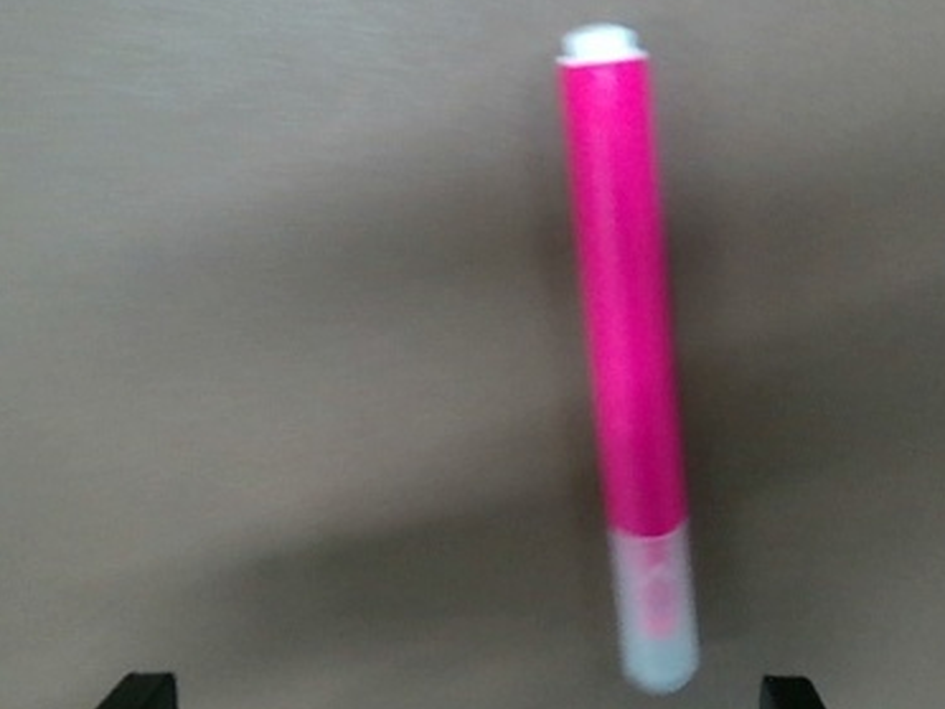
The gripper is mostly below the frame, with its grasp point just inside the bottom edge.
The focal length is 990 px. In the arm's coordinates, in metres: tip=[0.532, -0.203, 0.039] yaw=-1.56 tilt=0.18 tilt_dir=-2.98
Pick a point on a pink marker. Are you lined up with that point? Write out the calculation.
Pink marker: pixel (603, 67)
Where the gripper would land: (478, 572)
Error right in the image ≈ 0.025 m
Error up in the image ≈ 0.102 m
Image right, in the arm's axes = (cos(yaw), sin(yaw)) = (cos(-1.56), sin(-1.56)) = (0.011, -1.000)
Image up, in the arm's axes = (-sin(yaw), cos(yaw)) = (1.000, 0.011)
Move = error right * image right + error up * image up = 0.025 * (0.011, -1.000) + 0.102 * (1.000, 0.011) = (0.102, -0.024) m
Goal = tip + move = (0.532, -0.203) + (0.102, -0.024) = (0.634, -0.227) m
Length of the move = sqrt(0.102^2 + (-0.024)^2) = 0.105 m
Lined up (within 0.02 m)? 0.105 >= 0.02, so no
